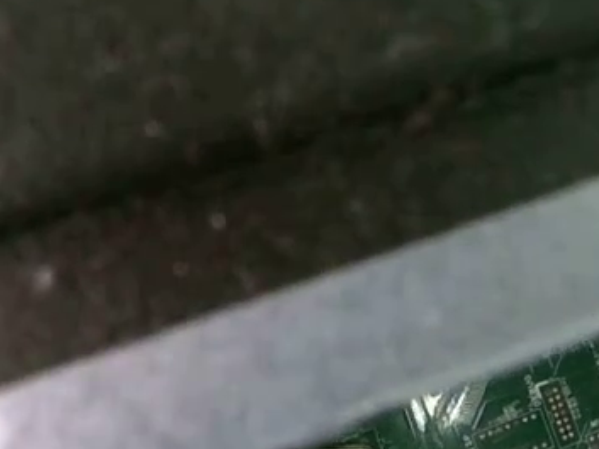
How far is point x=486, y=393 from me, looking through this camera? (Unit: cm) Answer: 18.4 centimetres
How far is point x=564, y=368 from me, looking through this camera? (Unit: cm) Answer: 19.0 centimetres
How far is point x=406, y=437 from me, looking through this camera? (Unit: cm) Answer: 17.9 centimetres
